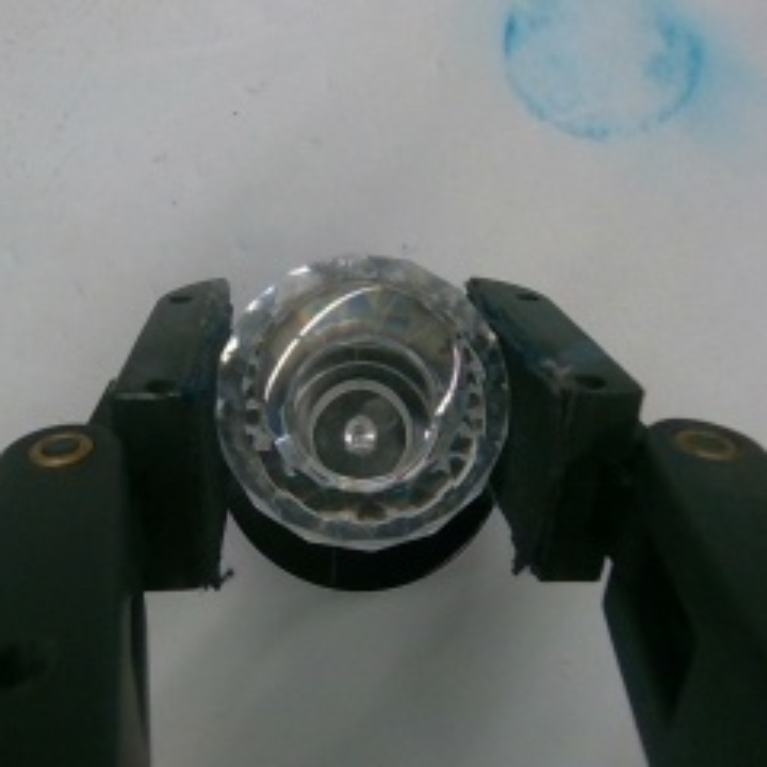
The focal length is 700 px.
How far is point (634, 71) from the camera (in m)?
0.162
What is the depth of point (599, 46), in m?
0.164
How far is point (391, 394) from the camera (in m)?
0.092
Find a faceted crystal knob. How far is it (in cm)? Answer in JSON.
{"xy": [362, 369], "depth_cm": 9.2}
